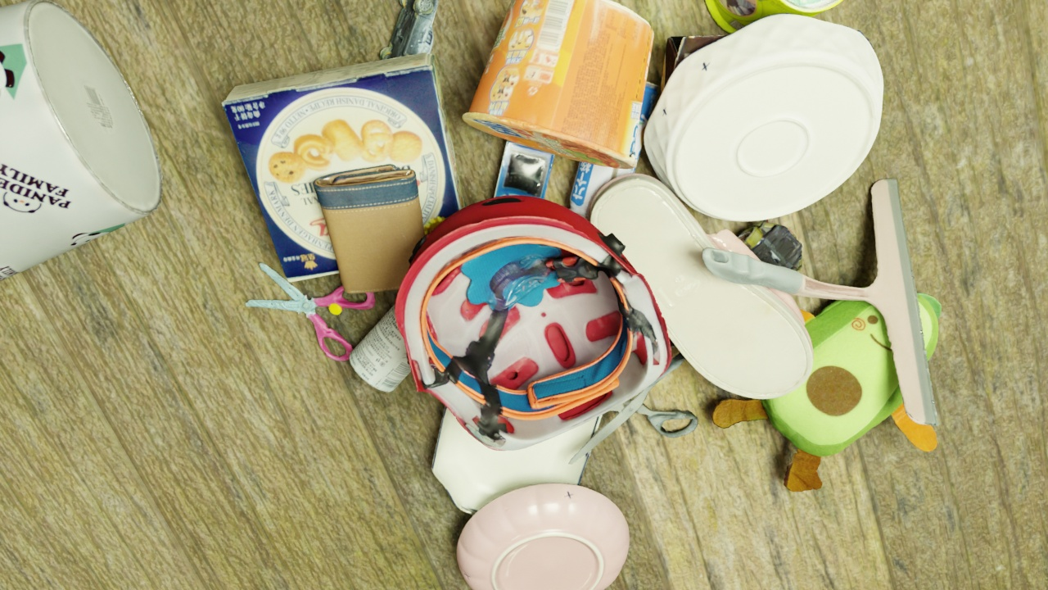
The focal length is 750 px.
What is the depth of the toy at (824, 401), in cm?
76.5
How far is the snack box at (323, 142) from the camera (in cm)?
68.9
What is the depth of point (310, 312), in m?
0.757
